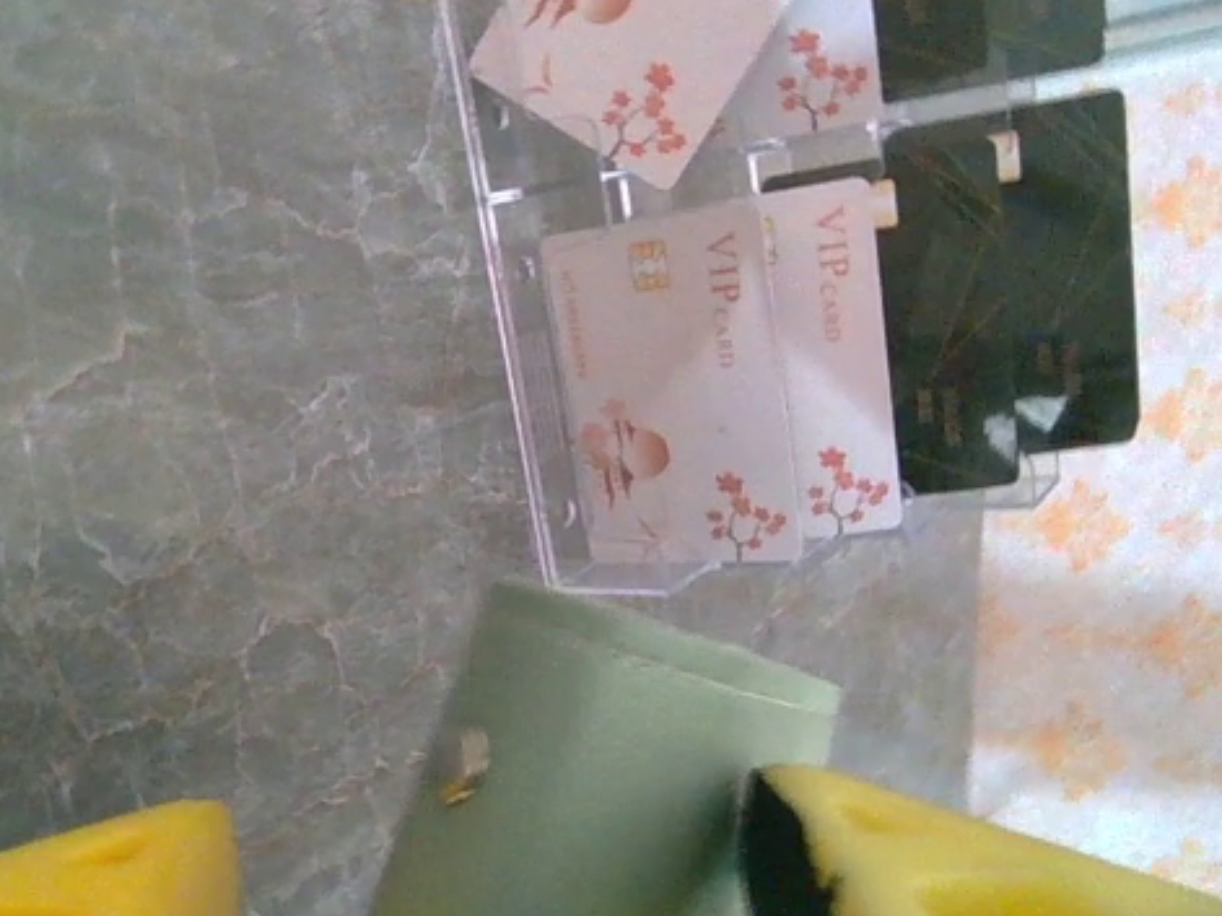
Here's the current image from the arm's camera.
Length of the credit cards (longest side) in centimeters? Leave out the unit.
8.5
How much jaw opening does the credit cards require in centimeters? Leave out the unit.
2.4
